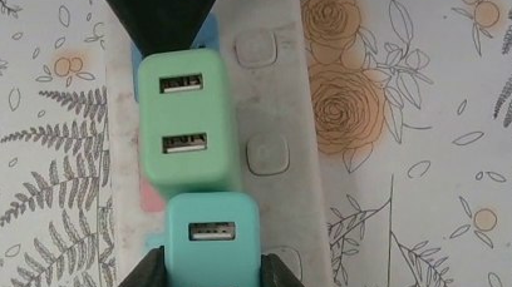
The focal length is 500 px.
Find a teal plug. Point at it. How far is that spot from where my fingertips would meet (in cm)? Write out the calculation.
Where the fingertips would meet: at (216, 263), depth ≈ 14.9 cm
Teal plug: at (212, 240), depth ≈ 13.0 cm
Forward = object depth − fingertip depth = 13.0 − 14.9 = -1.9 cm
Right of the fingertips ≈ -0.1 cm
Down from the fingertips ≈ -0.9 cm
Total distance = √(forward² + right² + down²) = √((-1.9)² + (-0.1)² + (-0.9)²) = 2.1 cm
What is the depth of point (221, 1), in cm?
19.2
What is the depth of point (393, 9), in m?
0.217
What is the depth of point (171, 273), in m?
0.128
